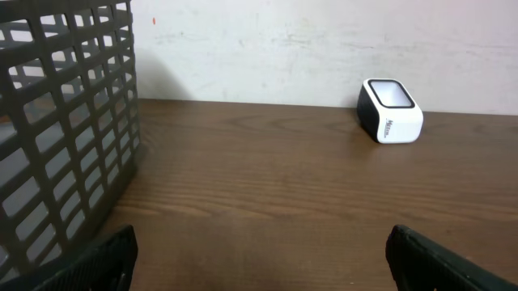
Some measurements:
### Shift the hand to face the basket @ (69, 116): how much over and up or down (inches)? Just the number. Count left and down as positive.
[5.9, -0.1]

### fingertips to the basket, forward component along the tool axis only (inches)? Just the number.
4.8

